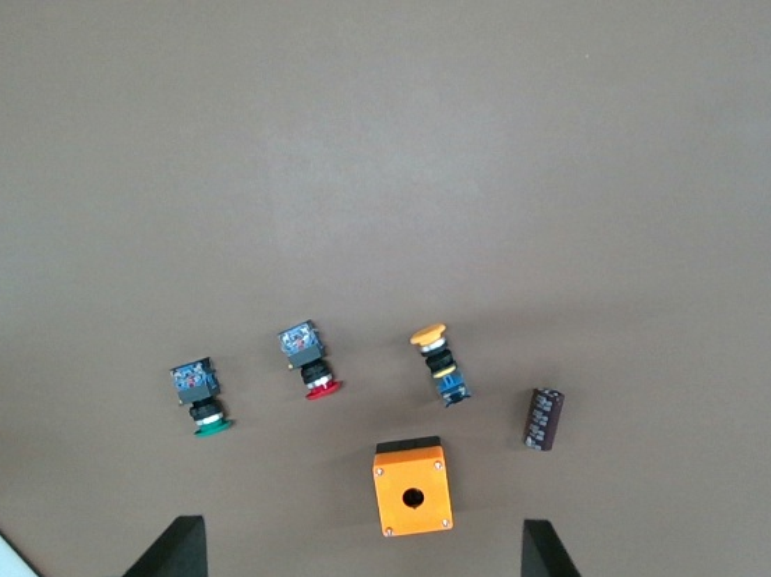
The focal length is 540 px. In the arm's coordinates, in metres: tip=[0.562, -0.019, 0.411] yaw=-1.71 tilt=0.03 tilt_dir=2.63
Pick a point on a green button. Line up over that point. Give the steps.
Green button: pixel (205, 397)
Going straight down, the gripper lands at: (395, 335)
Error right in the picture ≈ -0.198 m
Error up in the picture ≈ -0.060 m
Picture right, in the arm's axes = (cos(yaw), sin(yaw)) = (cos(-1.71), sin(-1.71)) = (-0.139, -0.990)
Picture up, in the arm's axes = (-sin(yaw), cos(yaw)) = (0.990, -0.139)
Move = error right × picture right + error up × picture up = -0.198 × (-0.139, -0.990) + (-0.060) × (0.990, -0.139) = (-0.032, 0.204) m
New position = tip + move = (0.562, -0.019) + (-0.032, 0.204) = (0.530, 0.185) m
Distance to move = √((-0.032)² + 0.204²) = 0.206 m
Lined up to begin with (within 0.02 m)? 0.206 ≥ 0.02, so no
